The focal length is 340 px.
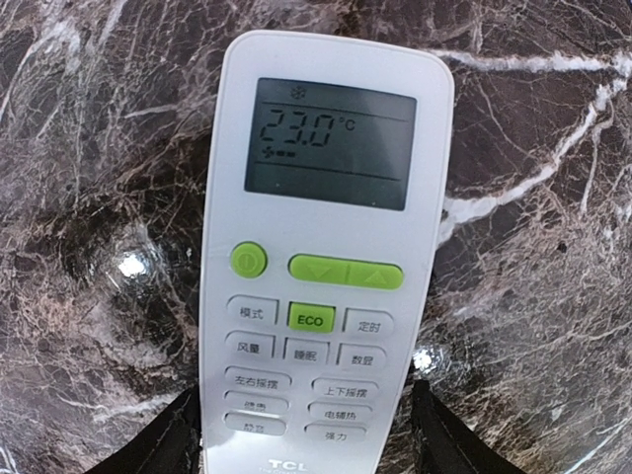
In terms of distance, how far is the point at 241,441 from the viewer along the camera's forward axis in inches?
3.31

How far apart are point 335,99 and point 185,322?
0.249 ft

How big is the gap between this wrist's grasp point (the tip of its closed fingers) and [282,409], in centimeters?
1.5

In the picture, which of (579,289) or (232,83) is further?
(579,289)

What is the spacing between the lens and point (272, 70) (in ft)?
0.230

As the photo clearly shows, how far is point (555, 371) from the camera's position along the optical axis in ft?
0.325

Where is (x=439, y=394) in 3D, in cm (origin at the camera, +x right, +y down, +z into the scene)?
(4.5, 5.3, 10.0)

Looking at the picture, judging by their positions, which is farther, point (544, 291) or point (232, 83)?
point (544, 291)

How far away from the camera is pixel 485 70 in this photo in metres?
0.083

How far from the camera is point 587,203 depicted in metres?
0.089

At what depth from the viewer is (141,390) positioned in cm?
10.2

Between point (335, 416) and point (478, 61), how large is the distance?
110mm

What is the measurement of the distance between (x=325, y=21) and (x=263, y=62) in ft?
0.094

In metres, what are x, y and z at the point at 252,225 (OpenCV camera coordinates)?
(-0.012, -0.003, 0.076)

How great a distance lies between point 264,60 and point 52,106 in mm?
78

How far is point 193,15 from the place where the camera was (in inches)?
3.22

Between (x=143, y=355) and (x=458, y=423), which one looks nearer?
(x=458, y=423)

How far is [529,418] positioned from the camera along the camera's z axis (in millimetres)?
103

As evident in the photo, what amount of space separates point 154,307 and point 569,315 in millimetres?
143

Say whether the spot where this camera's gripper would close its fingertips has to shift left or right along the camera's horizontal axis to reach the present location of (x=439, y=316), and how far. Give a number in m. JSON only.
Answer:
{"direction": "right", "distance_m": 0.040}

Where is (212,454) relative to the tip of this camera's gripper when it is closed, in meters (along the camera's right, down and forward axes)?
(-0.029, 0.014, -0.008)

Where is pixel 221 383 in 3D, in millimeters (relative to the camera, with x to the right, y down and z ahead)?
(-22, 38, 81)

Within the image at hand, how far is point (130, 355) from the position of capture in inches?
3.91

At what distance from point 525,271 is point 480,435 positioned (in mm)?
67

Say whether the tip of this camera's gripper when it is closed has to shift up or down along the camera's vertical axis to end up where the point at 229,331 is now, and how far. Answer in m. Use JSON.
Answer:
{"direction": "up", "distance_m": 0.029}
